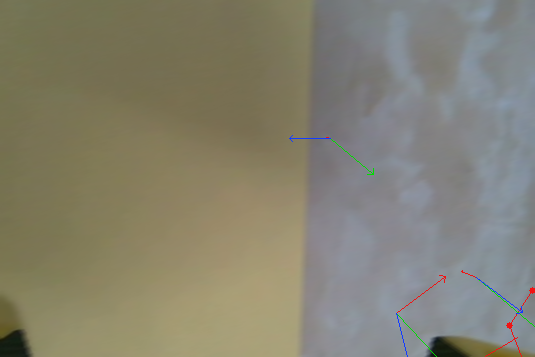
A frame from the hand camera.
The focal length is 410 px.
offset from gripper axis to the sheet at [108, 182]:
0.030 metres to the left and 0.032 metres up.
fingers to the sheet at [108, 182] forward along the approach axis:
0.024 metres.
